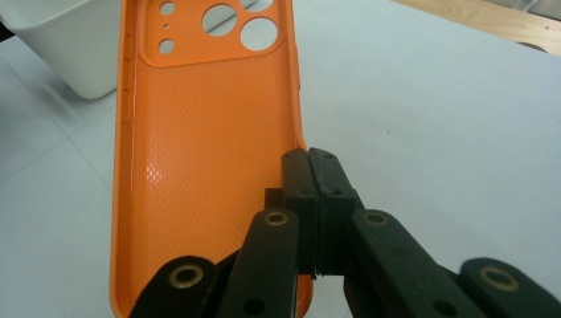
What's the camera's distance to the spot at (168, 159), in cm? 10.6 cm.
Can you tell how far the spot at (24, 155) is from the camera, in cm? 28.7 cm.
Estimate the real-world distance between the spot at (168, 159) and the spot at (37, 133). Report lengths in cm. 29.4 cm.
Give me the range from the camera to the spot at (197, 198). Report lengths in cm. 10.3 cm.
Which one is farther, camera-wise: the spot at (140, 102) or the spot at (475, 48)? The spot at (475, 48).
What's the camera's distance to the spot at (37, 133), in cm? 30.3 cm.
